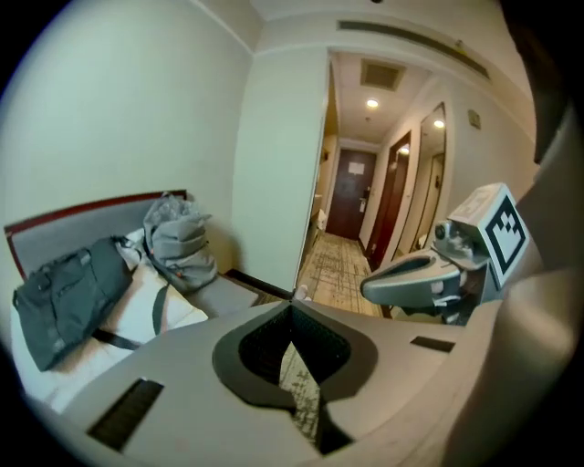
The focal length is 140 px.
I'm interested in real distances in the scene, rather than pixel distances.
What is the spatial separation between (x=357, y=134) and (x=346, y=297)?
112.79 inches

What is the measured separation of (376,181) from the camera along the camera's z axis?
2512 mm

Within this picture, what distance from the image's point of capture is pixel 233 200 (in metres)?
1.114

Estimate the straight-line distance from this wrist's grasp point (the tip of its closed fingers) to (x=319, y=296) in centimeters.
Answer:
136.0

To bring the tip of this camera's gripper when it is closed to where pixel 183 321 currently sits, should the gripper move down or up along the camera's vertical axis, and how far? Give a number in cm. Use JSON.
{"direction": "down", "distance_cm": 23.8}

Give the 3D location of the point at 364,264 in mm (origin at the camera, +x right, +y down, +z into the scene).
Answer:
(1261, 540, 2077)

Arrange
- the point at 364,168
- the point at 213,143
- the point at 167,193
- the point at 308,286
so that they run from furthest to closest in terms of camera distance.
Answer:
the point at 364,168 > the point at 308,286 > the point at 213,143 > the point at 167,193

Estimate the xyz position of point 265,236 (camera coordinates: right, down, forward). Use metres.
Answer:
(-0.175, 0.044, 1.106)

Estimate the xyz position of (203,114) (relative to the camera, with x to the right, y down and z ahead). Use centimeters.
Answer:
(-50.8, -70.4, 60.5)

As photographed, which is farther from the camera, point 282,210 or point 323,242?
point 323,242

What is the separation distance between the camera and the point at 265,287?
4.054 ft

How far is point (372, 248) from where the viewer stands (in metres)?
2.244

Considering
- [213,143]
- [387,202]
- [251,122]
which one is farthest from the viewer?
[387,202]

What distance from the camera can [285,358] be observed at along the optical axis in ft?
2.238

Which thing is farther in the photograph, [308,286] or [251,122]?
[308,286]

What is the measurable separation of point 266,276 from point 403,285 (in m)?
1.211

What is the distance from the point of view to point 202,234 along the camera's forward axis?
52.3cm

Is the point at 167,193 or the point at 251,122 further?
the point at 251,122

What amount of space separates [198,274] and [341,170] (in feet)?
10.715

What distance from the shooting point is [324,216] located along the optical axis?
7.769ft

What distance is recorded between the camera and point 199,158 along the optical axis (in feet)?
2.318

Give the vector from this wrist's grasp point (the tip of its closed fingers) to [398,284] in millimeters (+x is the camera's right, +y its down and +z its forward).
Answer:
(104, 0, 3)

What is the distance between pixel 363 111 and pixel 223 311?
2591mm

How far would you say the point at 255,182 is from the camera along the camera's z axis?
3.308 ft

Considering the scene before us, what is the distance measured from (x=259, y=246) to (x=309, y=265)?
3.028 ft

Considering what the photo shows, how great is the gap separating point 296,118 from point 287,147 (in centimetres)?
21.6

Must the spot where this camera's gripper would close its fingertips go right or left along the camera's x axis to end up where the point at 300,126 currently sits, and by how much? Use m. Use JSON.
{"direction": "right", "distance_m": 0.079}
